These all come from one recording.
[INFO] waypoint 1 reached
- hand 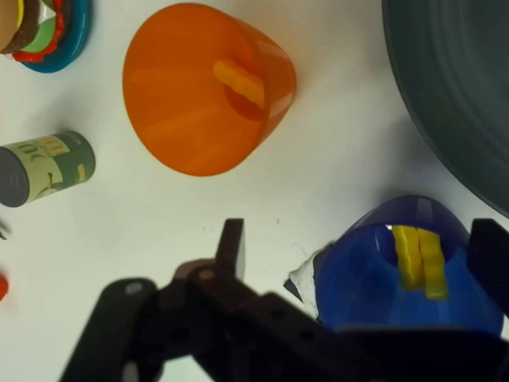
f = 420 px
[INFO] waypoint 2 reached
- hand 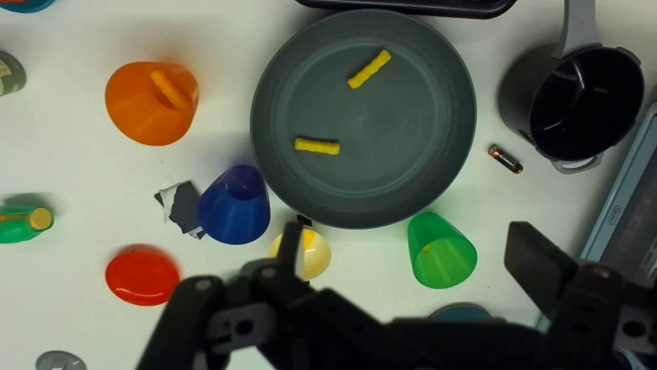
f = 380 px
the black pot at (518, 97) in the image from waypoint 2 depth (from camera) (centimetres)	39.6
